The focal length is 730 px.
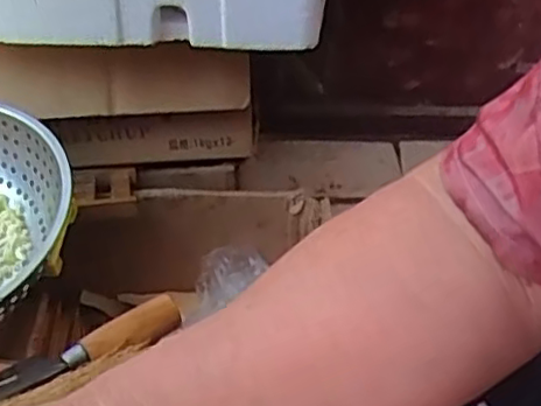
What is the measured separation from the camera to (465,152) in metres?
0.324

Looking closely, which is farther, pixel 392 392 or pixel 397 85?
pixel 397 85

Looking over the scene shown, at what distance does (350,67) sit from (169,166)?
57.0cm

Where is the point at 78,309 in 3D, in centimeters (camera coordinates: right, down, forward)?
(-26.4, 14.7, 98.5)

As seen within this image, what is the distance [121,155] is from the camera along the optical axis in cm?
91.9

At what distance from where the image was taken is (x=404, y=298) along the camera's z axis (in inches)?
11.89

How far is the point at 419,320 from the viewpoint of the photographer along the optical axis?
0.988ft

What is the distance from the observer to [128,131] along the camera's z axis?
895 millimetres

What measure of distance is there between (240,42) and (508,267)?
1.640ft

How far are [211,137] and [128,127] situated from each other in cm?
10.5

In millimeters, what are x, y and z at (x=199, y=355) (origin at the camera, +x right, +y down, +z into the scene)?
(-27, 58, 277)

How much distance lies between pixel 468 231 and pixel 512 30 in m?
1.211

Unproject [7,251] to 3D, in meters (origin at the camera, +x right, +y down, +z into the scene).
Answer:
(-0.283, 0.052, 0.764)

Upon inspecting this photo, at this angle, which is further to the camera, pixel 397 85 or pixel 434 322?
pixel 397 85

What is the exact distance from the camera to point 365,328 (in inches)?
11.56

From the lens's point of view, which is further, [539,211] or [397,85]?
[397,85]

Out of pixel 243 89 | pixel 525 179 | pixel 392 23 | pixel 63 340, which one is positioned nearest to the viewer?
pixel 525 179

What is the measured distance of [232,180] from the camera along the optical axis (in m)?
0.963

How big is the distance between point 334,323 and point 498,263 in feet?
0.251

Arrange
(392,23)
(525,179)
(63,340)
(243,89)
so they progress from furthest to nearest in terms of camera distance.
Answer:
1. (392,23)
2. (63,340)
3. (243,89)
4. (525,179)

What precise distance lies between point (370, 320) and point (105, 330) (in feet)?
1.040

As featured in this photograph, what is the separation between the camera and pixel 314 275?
1.008 ft

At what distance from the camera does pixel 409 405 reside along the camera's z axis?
0.300 metres
